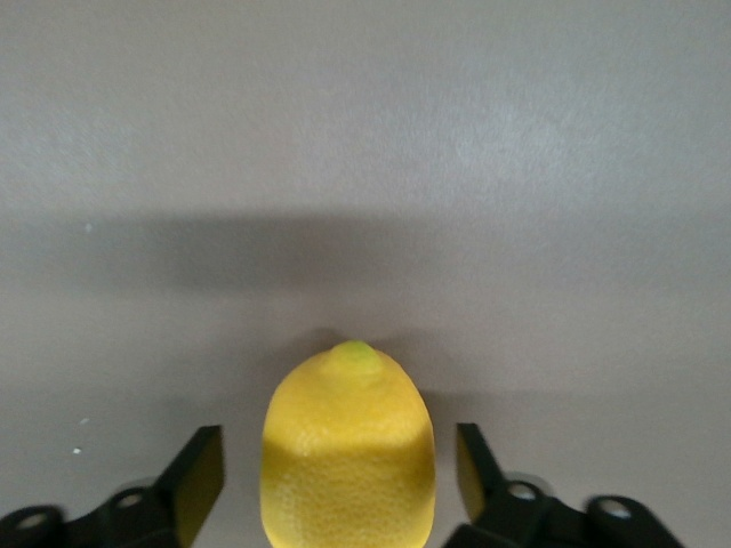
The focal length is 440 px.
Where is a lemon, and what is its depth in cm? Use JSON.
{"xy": [348, 434], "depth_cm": 13.1}
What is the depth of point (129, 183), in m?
0.174
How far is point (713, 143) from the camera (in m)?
0.166
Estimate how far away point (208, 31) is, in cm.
16.3
